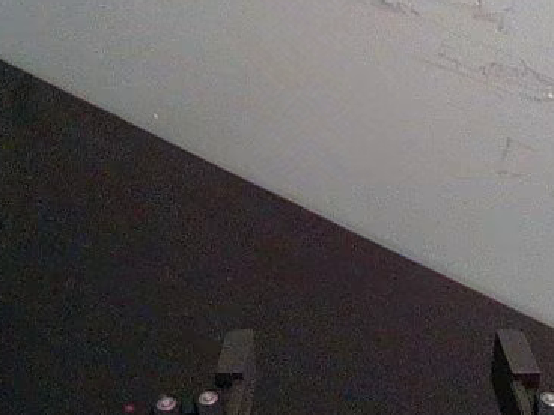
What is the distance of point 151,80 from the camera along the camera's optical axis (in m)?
0.469

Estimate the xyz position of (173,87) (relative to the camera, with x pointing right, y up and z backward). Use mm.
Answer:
(-79, 93, -464)

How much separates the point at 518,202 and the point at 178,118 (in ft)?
0.868

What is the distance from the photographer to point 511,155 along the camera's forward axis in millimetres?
383

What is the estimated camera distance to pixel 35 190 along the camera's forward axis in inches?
15.00

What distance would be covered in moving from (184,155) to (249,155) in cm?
4.9

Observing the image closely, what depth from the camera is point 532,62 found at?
0.354 m

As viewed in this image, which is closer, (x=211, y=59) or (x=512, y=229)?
(x=512, y=229)

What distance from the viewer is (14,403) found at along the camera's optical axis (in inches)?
10.64

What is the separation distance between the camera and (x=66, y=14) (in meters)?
0.475

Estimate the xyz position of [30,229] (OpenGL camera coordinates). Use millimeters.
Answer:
(-137, -11, -352)

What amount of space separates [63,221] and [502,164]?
280 mm

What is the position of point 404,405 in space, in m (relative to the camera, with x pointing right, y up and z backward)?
(0.070, -0.108, -0.326)

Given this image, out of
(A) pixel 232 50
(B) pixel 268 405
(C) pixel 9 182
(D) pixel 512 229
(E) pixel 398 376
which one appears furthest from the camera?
(A) pixel 232 50

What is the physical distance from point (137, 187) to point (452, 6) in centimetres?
24.0

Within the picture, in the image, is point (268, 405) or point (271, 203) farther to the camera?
point (271, 203)

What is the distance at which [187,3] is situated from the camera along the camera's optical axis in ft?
1.412

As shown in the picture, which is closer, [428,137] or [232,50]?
[428,137]

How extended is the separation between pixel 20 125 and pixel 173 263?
165mm

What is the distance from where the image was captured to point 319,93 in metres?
0.419

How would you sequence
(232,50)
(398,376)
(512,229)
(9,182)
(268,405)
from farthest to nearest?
(232,50)
(512,229)
(9,182)
(398,376)
(268,405)

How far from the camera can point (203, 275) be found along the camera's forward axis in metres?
0.361

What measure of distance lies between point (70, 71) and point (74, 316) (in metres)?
0.256
